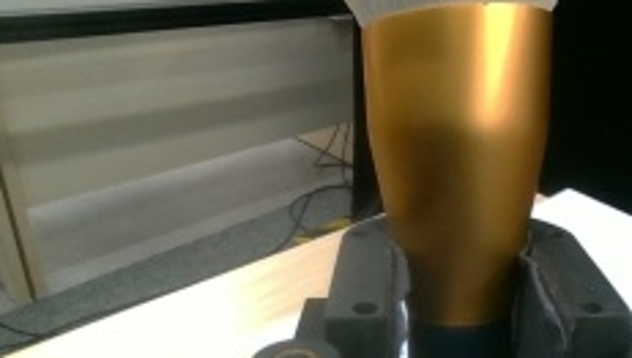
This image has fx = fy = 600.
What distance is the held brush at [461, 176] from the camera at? 74 mm
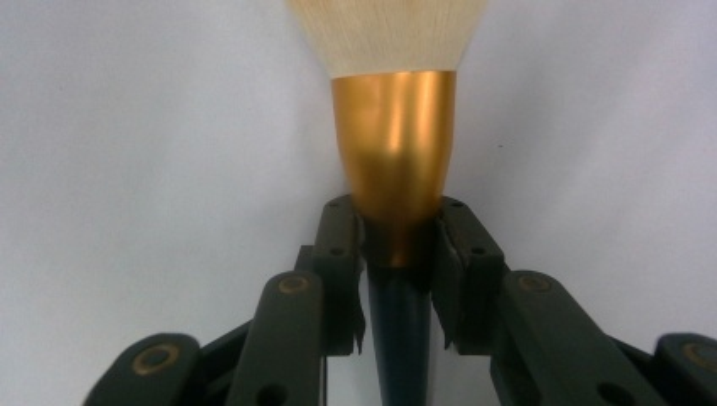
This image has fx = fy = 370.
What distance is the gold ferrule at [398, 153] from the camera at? 69 mm
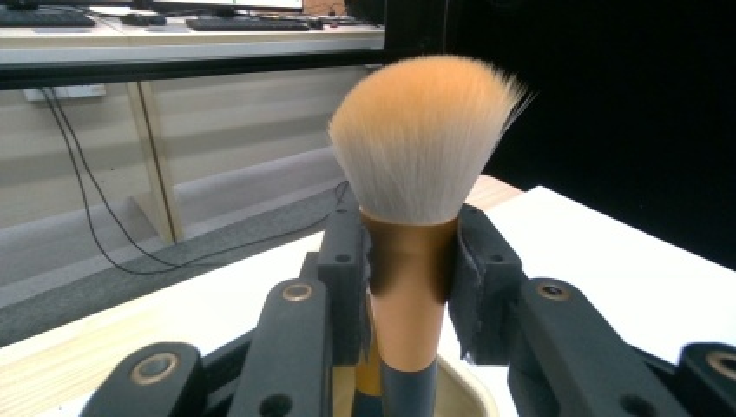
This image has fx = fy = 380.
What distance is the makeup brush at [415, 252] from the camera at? 86 mm
